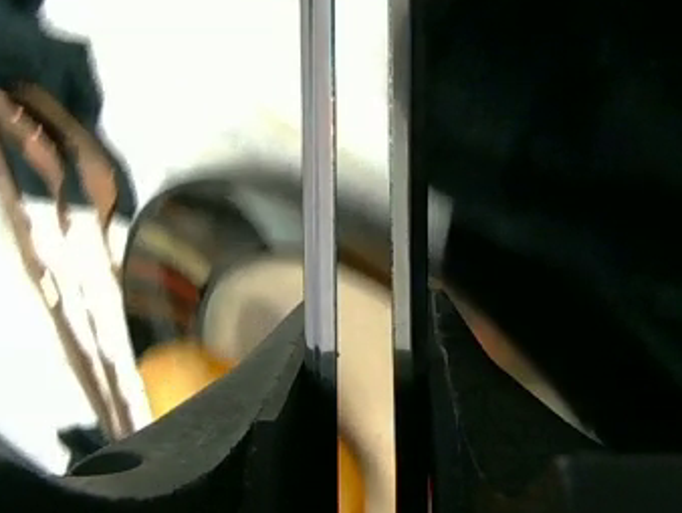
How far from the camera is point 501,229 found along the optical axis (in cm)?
17.1

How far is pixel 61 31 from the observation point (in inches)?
10.78

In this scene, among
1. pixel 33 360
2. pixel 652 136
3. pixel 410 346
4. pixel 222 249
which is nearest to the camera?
pixel 410 346

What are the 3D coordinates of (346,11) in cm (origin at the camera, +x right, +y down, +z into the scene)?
(0.1, -5.4, 17.4)

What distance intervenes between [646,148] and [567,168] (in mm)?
17

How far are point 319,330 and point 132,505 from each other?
72 mm

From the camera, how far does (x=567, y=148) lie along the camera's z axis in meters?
0.157

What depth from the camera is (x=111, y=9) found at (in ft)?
0.796

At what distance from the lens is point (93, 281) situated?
1.198 feet

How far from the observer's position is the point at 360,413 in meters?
0.260

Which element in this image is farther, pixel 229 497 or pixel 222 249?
pixel 222 249

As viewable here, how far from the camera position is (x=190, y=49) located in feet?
0.741

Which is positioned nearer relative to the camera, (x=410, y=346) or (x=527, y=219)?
(x=410, y=346)

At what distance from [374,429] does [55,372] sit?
245 mm

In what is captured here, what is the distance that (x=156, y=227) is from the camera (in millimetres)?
263

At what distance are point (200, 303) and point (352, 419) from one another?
68 millimetres

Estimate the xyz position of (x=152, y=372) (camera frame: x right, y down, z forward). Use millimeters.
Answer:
(-53, 33, 235)

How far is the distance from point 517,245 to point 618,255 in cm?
2.2

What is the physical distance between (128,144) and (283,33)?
4.62 inches

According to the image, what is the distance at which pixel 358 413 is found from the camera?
0.261 metres

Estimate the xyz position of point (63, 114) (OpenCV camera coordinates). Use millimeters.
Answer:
(-103, -53, 303)

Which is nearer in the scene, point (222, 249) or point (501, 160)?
point (501, 160)

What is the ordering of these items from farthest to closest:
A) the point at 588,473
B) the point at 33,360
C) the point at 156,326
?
the point at 33,360 > the point at 156,326 > the point at 588,473
